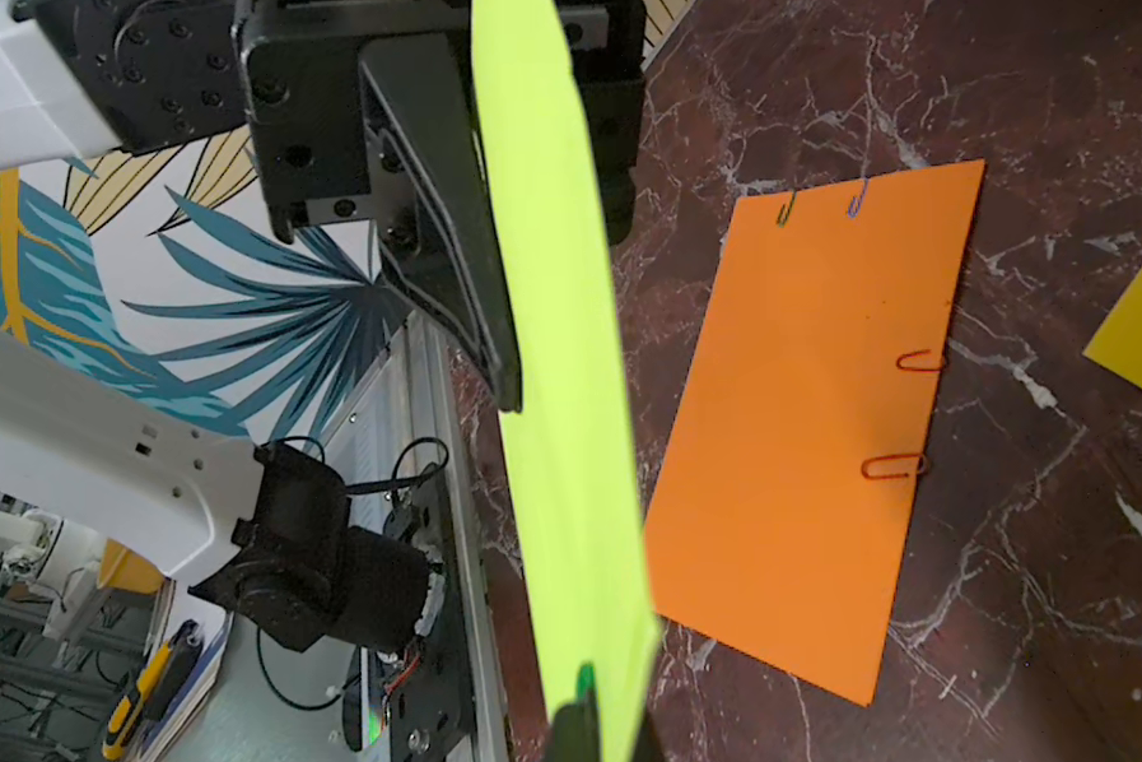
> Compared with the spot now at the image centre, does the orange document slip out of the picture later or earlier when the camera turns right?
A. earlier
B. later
B
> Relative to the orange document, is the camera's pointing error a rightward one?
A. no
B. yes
A
